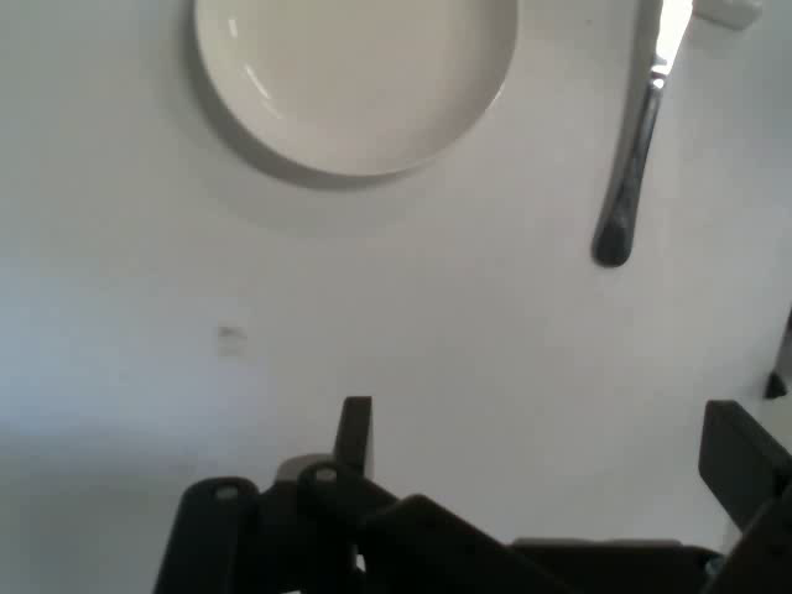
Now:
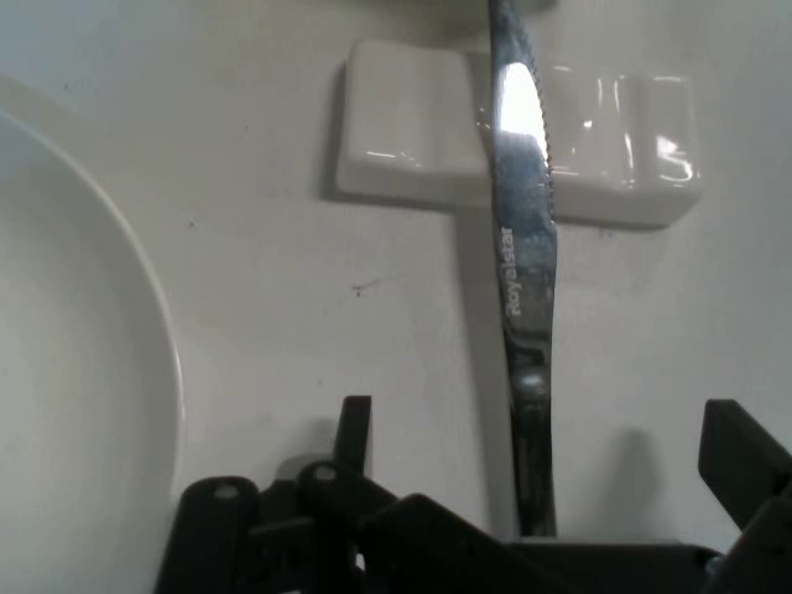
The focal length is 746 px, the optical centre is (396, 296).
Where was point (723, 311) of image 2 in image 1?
[745, 78]
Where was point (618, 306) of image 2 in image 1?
[695, 62]
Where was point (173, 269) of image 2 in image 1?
out of view
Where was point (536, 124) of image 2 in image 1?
out of view
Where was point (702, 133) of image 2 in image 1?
out of view
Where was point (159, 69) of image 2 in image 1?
out of view
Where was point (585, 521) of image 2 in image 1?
[649, 151]
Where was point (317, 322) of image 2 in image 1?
[555, 31]
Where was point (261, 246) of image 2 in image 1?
out of view
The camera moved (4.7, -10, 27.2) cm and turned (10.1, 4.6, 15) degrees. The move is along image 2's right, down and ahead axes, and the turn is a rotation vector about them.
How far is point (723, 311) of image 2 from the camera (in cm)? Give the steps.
In image 1: (745, 78)
Lens distortion: small
Without the rotation = (745, 78) rotated by (-10.1, -4.6, -15) degrees = (616, 150)
Disparity in y = 150 - 311 = -161 px
Pixels from centre = 150 - 296 = -146 px
Depth = (focal length * move down - pixels from centre * move ahead) / disparity = (746 * (-10) - (-146) * 27.2) / (-161) = (-7460 - (-3971.2)) / (-161) = -3488.8 / (-161) = 21.7 cm
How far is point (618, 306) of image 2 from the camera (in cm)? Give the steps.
In image 1: (695, 62)
Lens distortion: small
Without the rotation = (695, 62) rotated by (-10.1, -4.6, -15) degrees = (568, 147)
Disparity in y = 147 - 306 = -159 px
Pixels from centre = 147 - 296 = -149 px
Depth = (focal length * move down - pixels from centre * move ahead) / disparity = (746 * (-10) - (-149) * 27.2) / (-159) = (-7460 - (-4052.8)) / (-159) = -3407.2 / (-159) = 21.4 cm
